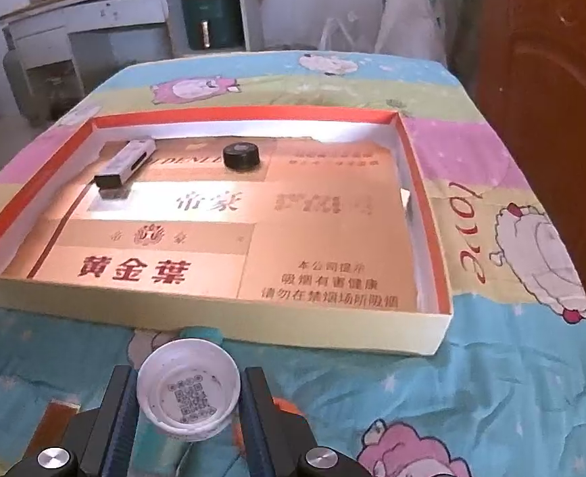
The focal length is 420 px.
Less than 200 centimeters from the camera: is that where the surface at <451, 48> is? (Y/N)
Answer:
Y
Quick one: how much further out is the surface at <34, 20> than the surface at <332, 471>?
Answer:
approximately 142.5 centimeters
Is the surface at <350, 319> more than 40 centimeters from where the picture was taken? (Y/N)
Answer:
N
